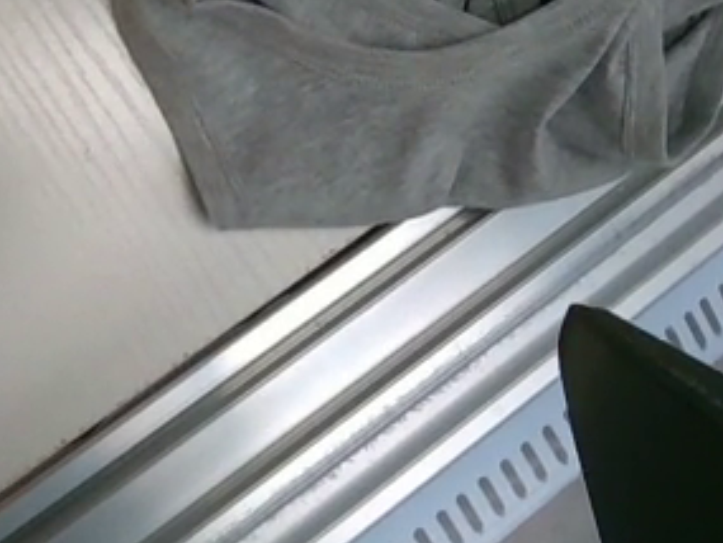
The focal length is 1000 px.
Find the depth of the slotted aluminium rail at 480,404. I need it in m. Approx. 0.389 metres
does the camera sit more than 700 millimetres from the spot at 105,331 No
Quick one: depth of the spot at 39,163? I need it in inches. Approx. 12.7 inches
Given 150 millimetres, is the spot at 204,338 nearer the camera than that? No
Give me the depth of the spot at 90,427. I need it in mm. Approx. 336 millimetres
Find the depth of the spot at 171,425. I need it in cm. Approx. 34.5 centimetres
